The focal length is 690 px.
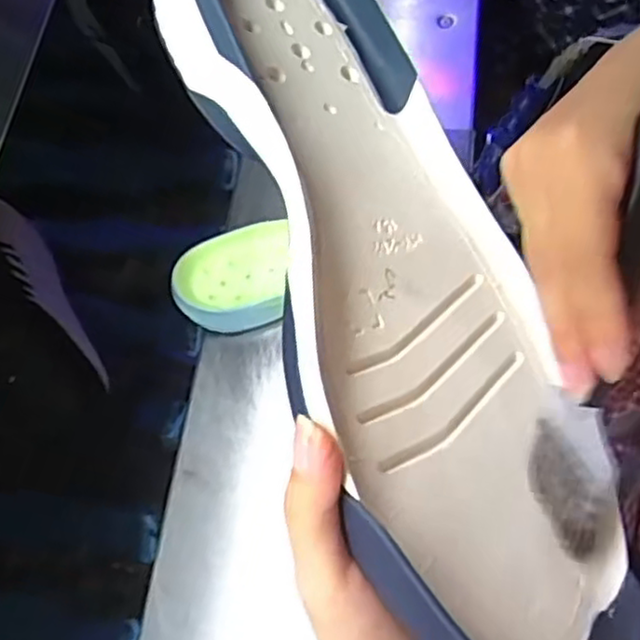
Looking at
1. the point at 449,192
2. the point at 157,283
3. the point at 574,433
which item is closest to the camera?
the point at 574,433

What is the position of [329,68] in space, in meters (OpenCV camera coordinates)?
(0.004, -0.115, 0.310)

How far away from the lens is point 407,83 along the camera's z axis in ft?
1.028

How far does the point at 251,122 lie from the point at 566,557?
0.658 ft

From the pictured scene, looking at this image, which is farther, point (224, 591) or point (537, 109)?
point (224, 591)

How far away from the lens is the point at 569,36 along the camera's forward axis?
0.999m

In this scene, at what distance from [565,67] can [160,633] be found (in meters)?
0.547

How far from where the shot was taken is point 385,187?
29.7 cm

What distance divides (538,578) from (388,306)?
111mm

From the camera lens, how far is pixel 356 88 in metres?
0.312

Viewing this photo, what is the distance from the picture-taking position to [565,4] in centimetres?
90.9

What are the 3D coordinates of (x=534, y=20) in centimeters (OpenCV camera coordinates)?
(31.6, -44.2, 96.6)

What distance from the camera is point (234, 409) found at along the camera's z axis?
64.7 cm

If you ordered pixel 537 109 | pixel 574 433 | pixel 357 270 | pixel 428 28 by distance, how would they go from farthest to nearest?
1. pixel 428 28
2. pixel 537 109
3. pixel 357 270
4. pixel 574 433

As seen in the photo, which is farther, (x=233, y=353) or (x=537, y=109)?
(x=233, y=353)

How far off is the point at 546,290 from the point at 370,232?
8.1cm

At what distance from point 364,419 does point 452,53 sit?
1.911 feet

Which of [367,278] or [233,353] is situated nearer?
[367,278]

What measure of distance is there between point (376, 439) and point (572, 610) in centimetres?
8.8

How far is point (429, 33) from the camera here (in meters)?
0.743

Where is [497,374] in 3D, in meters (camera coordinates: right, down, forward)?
(0.074, 0.023, 0.285)

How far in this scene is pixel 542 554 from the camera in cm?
24.9

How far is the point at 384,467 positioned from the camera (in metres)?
0.241
